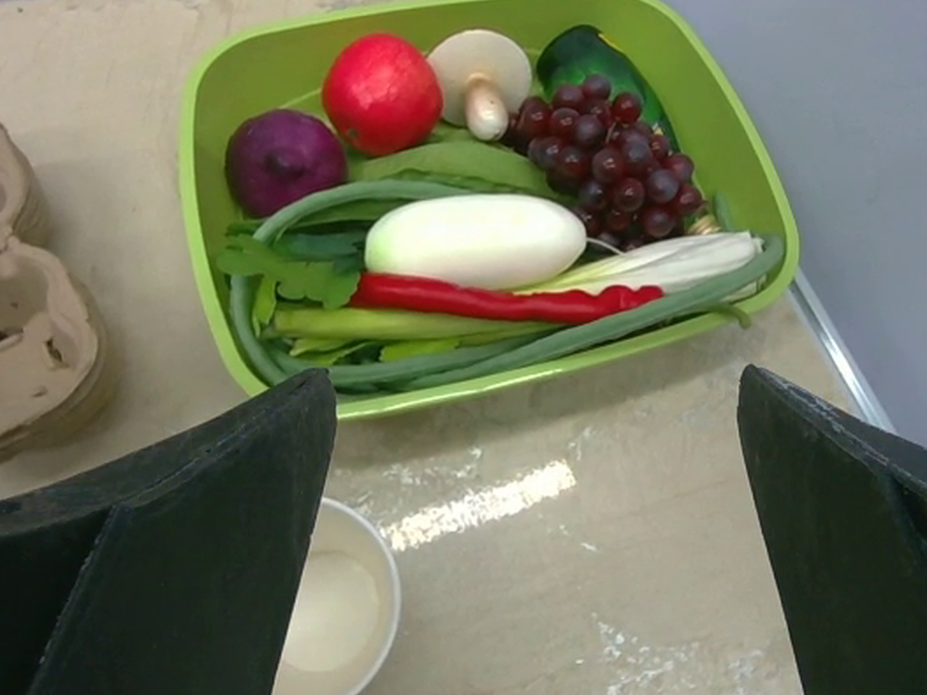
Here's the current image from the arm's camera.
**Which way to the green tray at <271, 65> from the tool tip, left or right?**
left

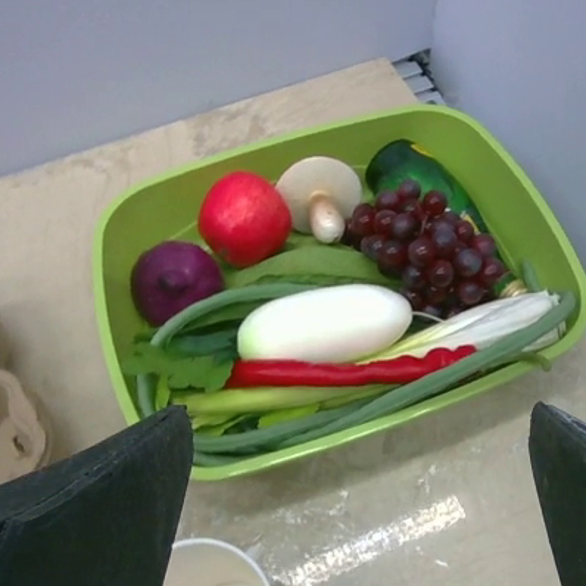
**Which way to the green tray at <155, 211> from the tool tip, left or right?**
left

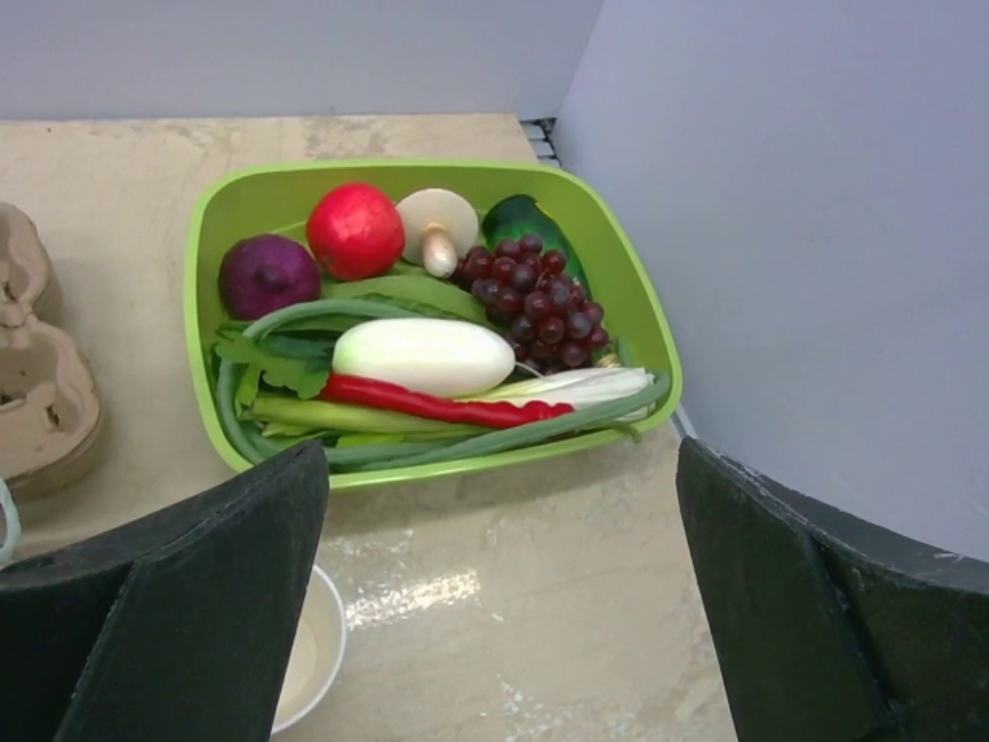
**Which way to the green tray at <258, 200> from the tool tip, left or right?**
left

